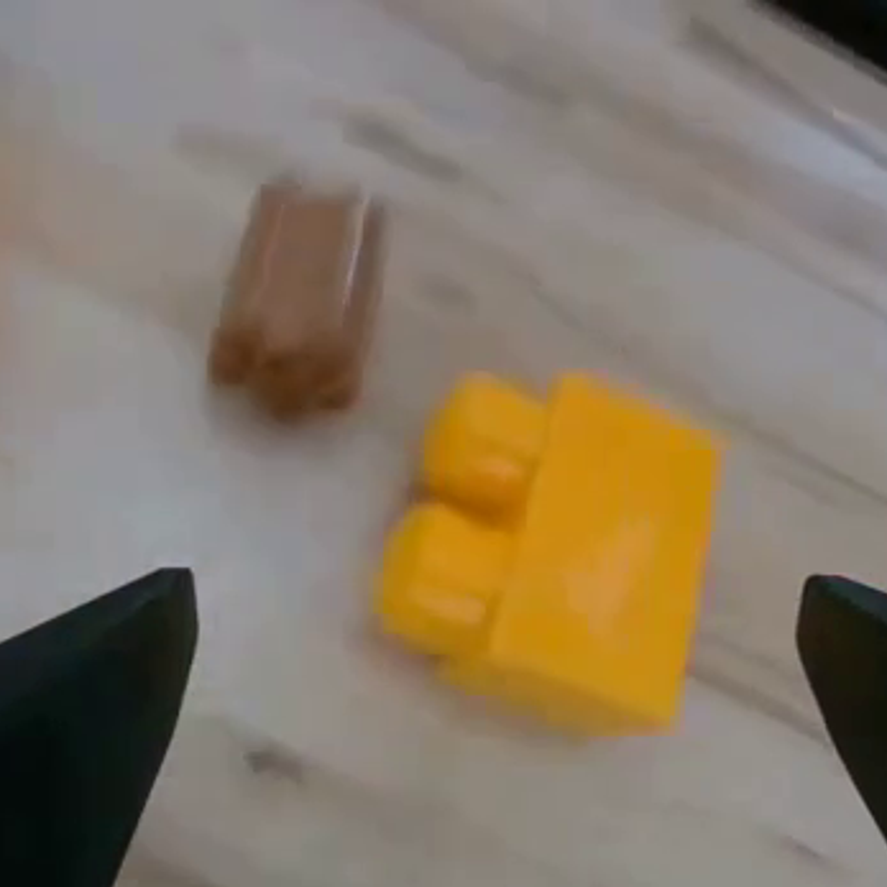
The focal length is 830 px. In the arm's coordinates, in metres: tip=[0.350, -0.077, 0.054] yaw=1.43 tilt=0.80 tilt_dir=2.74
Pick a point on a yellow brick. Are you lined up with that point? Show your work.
Yellow brick: pixel (558, 548)
Going straight down, the gripper lands at: (387, 680)
Gap right in the image ≈ 0.025 m
Gap up in the image ≈ 0.022 m
Image right, in the arm's axes = (cos(yaw), sin(yaw)) = (cos(1.43), sin(1.43)) = (0.140, 0.990)
Image up, in the arm's axes = (-sin(yaw), cos(yaw)) = (-0.990, 0.140)
Move = gap right × image right + gap up × image up = 0.025 × (0.140, 0.990) + 0.022 × (-0.990, 0.140) = (-0.018, 0.028) m
Goal = tip + move = (0.350, -0.077) + (-0.018, 0.028) = (0.332, -0.049) m
Length of the move = √((-0.018)² + 0.028²) = 0.033 m
Lined up (within 0.02 m)? 0.033 ≥ 0.02, so no
